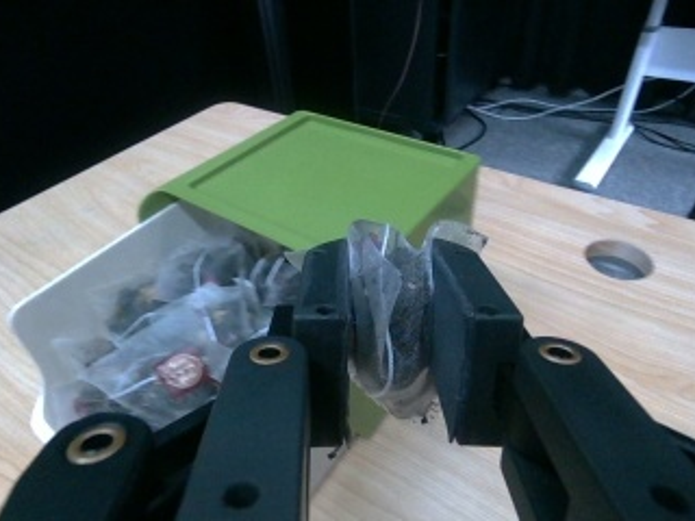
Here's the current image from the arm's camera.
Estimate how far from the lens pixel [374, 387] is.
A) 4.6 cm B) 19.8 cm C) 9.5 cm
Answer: C)
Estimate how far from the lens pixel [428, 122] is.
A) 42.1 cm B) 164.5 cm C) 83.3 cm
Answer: B)
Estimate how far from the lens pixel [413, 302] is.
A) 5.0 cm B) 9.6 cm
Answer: B)
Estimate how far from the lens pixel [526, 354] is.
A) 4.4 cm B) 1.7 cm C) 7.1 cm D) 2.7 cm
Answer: C)
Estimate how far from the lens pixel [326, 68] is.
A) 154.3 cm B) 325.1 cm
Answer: A)
